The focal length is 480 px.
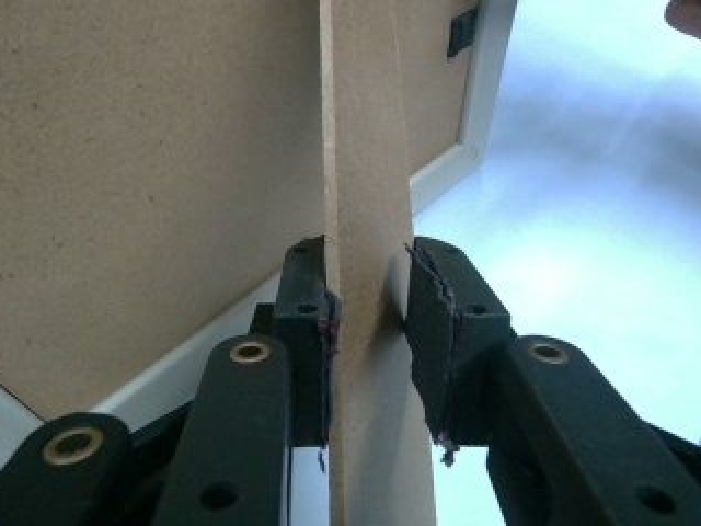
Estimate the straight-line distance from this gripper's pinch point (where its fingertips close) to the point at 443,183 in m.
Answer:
0.148

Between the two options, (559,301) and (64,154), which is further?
(559,301)

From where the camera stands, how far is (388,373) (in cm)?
9.5

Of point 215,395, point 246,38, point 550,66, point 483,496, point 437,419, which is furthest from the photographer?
point 550,66

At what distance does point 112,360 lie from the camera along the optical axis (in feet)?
0.508

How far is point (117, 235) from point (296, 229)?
0.075 meters

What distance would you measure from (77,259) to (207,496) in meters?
0.106

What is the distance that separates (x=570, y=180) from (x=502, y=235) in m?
0.061

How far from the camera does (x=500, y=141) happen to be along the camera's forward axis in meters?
0.276

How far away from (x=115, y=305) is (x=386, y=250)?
0.306 ft

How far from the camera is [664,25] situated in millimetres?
369

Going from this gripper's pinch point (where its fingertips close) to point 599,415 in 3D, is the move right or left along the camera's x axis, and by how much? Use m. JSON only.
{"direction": "right", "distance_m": 0.026}

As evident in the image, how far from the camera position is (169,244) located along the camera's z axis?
150mm

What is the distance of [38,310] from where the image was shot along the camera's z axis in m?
0.127

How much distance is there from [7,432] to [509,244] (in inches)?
8.37

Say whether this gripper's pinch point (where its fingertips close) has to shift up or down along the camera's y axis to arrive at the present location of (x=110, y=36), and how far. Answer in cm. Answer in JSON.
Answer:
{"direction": "up", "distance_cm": 6.1}

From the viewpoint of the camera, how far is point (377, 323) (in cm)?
9.5

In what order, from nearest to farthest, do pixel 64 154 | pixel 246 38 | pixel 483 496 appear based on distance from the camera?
pixel 64 154 → pixel 246 38 → pixel 483 496

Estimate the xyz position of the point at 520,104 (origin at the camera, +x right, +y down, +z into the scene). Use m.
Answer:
(0.104, -0.098, 0.297)

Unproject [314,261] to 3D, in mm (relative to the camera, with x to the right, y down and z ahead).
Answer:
(-7, 0, 94)

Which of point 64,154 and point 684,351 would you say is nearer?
point 64,154

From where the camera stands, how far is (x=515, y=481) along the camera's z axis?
6.9cm

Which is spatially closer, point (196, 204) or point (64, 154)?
point (64, 154)

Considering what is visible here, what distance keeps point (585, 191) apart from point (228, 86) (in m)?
0.203

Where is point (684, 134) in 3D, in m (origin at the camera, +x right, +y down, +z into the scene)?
(0.201, -0.078, 0.296)

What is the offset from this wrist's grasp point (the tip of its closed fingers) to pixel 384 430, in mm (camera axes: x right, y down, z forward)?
(2, 25, -23)

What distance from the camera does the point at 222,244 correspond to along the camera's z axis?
0.167 metres
